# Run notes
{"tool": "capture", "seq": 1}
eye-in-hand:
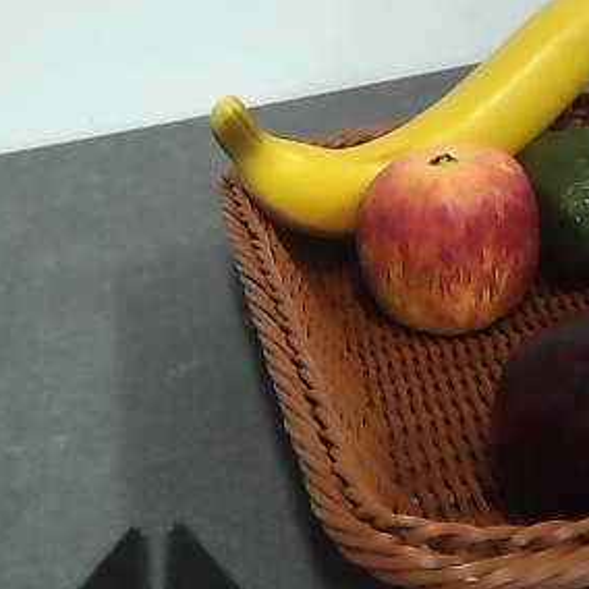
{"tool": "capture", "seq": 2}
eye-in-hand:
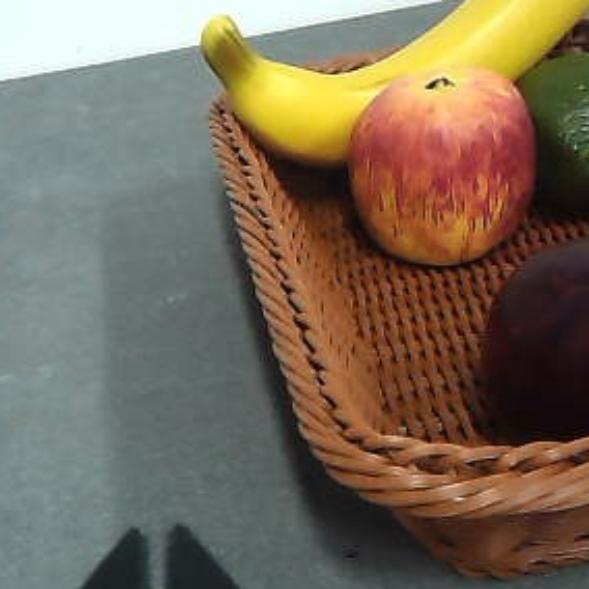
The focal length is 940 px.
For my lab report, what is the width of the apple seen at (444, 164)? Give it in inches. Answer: approximately 2.7 in
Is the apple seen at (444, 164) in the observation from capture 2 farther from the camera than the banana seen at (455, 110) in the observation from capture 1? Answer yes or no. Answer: no
